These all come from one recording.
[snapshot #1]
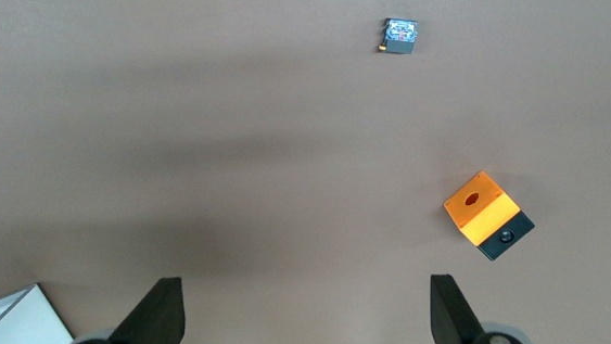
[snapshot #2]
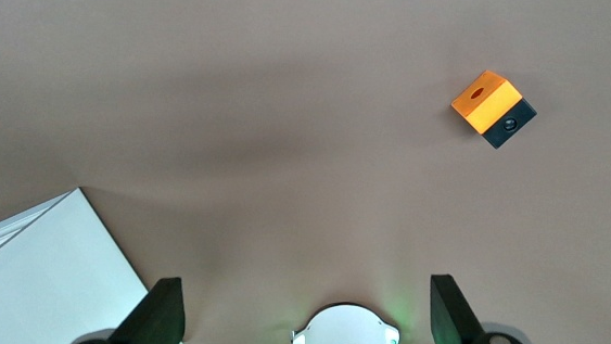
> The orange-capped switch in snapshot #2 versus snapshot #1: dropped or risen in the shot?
risen
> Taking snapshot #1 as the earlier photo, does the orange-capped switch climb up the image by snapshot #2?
yes
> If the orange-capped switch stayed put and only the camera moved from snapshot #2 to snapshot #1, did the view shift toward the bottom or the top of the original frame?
the top
